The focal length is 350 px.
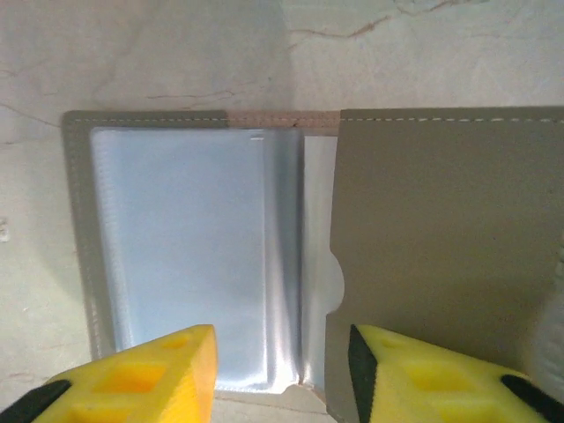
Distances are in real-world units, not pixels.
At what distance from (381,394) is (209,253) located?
0.074 meters

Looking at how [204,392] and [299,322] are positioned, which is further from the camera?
[299,322]

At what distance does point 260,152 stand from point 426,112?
0.173 ft

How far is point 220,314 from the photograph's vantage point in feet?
0.414

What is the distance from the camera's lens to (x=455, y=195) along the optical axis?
7.8cm

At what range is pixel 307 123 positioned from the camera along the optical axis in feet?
0.371

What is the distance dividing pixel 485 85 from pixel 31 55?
0.499ft

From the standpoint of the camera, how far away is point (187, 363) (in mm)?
69

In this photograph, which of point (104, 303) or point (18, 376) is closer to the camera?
point (104, 303)

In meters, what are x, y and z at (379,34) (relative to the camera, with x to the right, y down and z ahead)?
(0.031, -0.054, 0.104)

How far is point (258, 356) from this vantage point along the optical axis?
12.9 centimetres

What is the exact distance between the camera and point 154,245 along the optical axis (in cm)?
12.4

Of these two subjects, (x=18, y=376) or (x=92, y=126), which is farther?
(x=18, y=376)

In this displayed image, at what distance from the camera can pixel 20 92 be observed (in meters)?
0.126

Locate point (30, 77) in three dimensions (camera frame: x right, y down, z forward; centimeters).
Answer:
(-9.0, -4.9, 12.4)

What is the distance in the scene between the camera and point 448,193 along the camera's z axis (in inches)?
3.09

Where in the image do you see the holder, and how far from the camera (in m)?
[441, 220], 0.080 m

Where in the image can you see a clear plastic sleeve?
(185,256)

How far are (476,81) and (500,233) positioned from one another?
0.176 feet
